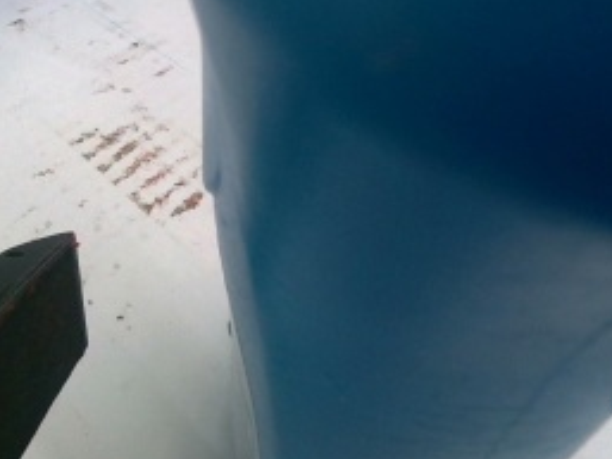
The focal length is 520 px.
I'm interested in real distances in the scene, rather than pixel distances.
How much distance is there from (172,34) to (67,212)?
5.45 inches

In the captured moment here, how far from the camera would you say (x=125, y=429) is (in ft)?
0.517

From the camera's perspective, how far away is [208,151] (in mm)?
231

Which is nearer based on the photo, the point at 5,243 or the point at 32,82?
the point at 5,243

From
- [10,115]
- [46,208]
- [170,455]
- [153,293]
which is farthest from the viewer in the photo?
[10,115]

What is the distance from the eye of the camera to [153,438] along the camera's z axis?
0.514 feet

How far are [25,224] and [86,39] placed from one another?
0.444 ft

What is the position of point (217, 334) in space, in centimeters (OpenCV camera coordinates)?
(-3.1, 3.7, 18.0)

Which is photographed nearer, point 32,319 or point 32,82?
point 32,319

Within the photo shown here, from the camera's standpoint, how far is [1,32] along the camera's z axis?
28.4 cm

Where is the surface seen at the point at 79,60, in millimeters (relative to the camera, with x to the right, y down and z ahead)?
(-123, -92, 271)

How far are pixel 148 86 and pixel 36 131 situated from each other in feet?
0.196

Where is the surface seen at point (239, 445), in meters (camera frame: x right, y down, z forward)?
(-0.021, 0.066, 0.158)

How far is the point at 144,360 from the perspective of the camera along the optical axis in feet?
0.563

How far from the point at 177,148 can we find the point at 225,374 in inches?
4.39

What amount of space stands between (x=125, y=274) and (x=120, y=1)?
0.207 metres

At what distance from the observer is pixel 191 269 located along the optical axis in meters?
0.196

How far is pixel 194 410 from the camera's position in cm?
16.3

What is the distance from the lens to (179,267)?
196 mm

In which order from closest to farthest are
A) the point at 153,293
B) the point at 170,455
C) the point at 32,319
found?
the point at 32,319 < the point at 170,455 < the point at 153,293

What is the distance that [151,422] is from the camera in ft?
0.523

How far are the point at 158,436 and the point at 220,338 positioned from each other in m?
0.037

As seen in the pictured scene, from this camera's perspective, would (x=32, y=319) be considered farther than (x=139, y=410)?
No
